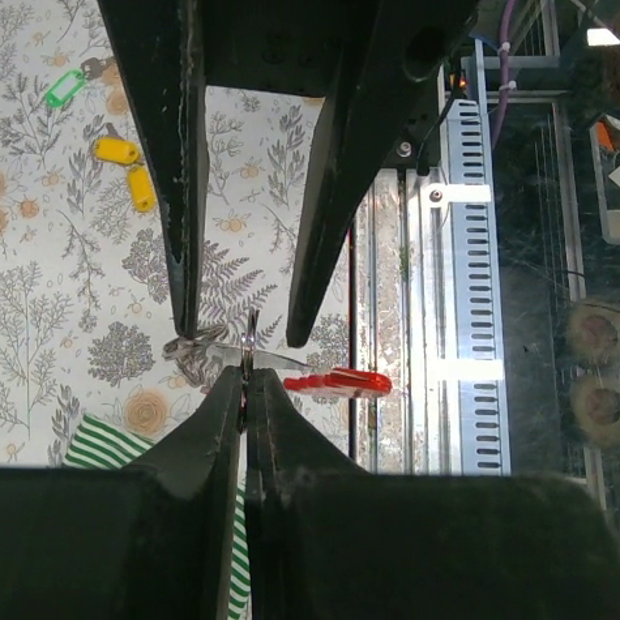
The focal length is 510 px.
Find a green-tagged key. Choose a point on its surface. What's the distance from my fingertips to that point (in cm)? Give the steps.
Where the fingertips would meet: at (242, 377), depth ≈ 14.9 cm
Green-tagged key: at (67, 85), depth ≈ 53.3 cm
Forward = object depth - fingertip depth = 53.3 - 14.9 = 38.4 cm
Right of the fingertips ≈ -19.6 cm
Down from the fingertips ≈ -26.0 cm
Distance = √(forward² + right² + down²) = √(38.4² + (-19.6)² + (-26.0)²) = 50.3 cm
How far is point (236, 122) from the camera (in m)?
0.510
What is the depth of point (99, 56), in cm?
53.8
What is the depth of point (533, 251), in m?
0.460
